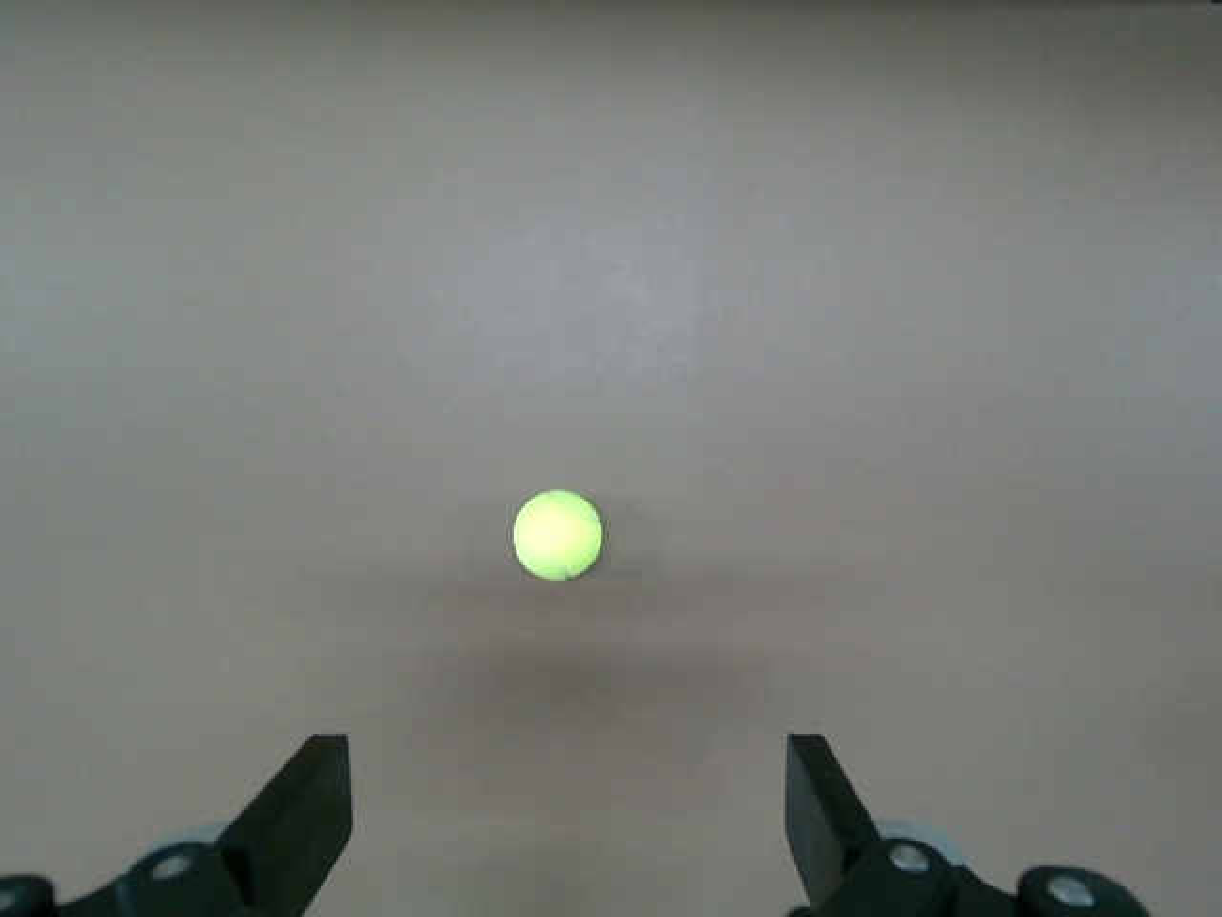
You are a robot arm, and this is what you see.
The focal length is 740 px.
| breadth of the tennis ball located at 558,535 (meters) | 0.07 |
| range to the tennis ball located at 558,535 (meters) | 0.54 |
